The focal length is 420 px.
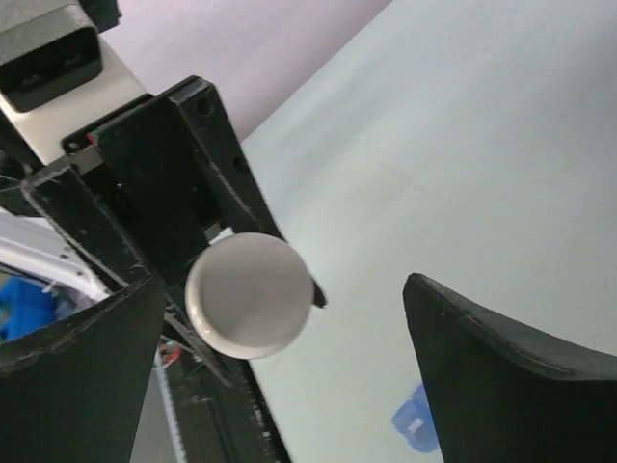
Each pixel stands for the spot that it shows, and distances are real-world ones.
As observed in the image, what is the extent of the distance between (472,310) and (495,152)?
0.44 metres

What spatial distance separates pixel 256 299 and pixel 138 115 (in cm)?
10.8

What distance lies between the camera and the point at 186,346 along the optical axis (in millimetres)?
213

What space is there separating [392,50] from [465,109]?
0.21m

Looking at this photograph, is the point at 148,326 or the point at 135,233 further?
the point at 135,233

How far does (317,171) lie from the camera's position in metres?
0.64

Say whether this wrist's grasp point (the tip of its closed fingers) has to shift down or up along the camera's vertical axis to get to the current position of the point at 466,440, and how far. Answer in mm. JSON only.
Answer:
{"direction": "down", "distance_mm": 33}

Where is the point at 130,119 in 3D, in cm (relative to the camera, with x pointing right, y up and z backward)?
(-8.1, 5.1, -18.4)

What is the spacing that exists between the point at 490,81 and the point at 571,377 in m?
0.57

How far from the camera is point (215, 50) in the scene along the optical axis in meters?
0.71

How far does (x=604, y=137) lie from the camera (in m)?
0.44

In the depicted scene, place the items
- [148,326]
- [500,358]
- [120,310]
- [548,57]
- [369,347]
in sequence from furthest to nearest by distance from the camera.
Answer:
[548,57], [369,347], [148,326], [120,310], [500,358]

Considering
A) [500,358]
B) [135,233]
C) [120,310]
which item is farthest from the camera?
[135,233]

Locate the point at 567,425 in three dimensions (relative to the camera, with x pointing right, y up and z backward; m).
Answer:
(0.040, -0.030, -0.066)

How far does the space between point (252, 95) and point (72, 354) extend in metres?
0.76

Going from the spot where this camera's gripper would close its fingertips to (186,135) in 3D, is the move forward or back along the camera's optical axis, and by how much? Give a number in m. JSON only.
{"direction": "forward", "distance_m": 0.053}

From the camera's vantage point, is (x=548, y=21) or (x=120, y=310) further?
(x=548, y=21)

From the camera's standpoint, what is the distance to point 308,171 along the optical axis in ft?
2.14

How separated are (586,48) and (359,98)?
300 mm

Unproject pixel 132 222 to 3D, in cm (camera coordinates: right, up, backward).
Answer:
(-9.1, 0.5, -20.8)

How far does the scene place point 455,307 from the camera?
110 mm

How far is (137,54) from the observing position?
2.164ft

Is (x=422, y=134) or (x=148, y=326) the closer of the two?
(x=148, y=326)

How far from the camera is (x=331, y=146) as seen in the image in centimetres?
65.5

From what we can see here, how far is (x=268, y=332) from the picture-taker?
0.14 m

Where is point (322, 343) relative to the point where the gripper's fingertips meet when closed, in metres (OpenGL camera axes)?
(0.025, -0.115, -0.343)

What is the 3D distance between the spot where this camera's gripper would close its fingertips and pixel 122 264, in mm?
82
